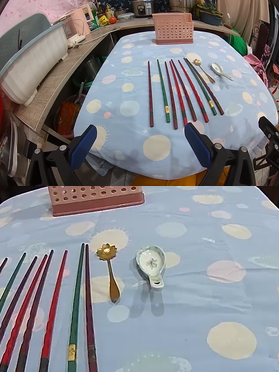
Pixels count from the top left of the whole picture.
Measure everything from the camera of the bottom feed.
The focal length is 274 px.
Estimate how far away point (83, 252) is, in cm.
37.9
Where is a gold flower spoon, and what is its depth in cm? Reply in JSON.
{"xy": [111, 273], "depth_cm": 34.0}
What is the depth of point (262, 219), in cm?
44.8
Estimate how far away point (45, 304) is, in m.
0.305
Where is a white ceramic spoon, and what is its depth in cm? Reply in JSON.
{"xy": [151, 264], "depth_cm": 34.7}
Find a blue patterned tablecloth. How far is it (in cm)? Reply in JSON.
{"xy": [228, 295], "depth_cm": 30.2}
